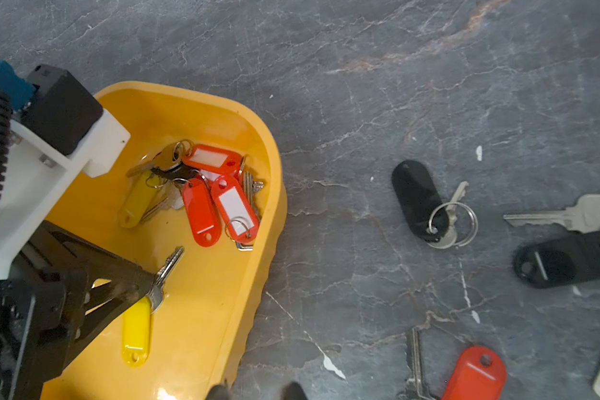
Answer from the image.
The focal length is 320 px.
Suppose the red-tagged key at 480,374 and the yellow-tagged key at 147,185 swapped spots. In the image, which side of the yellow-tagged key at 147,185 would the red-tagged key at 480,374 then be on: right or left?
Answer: Left.
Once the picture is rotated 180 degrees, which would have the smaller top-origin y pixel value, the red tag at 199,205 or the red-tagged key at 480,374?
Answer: The red-tagged key.
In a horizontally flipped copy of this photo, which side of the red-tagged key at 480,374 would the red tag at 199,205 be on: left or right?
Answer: Right.
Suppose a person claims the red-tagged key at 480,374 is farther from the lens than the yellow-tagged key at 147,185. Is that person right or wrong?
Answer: Wrong.
